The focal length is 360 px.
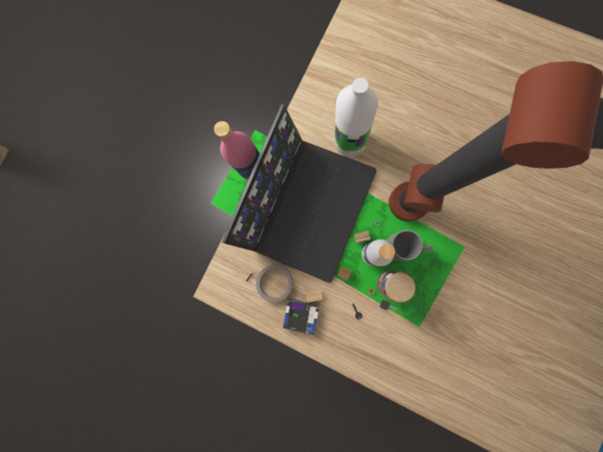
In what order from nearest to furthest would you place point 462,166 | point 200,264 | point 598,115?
point 598,115, point 462,166, point 200,264

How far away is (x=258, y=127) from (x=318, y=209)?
1.113 m

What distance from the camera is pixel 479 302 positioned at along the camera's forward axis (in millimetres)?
920

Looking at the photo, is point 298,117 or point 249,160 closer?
point 249,160

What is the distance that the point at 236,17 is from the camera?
2004mm

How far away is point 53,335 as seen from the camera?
1.892m

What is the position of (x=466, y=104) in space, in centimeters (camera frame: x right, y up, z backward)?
(44.6, 33.0, -97.7)

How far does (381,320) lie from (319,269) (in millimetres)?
205

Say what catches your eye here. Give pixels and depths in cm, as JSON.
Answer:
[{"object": "box", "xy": [301, 316], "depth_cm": 92.4}, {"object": "block", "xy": [314, 296], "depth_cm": 93.5}]

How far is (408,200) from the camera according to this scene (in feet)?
2.491

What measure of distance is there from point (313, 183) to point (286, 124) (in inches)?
7.56

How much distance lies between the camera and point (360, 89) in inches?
26.80

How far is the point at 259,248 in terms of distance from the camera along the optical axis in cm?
96.5

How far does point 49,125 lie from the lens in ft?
6.630

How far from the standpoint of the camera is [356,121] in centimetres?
75.0

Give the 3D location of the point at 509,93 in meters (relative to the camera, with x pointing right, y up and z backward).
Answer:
(0.560, 0.356, -0.971)

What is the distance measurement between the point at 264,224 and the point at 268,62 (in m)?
1.345

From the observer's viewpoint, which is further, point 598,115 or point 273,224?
point 273,224
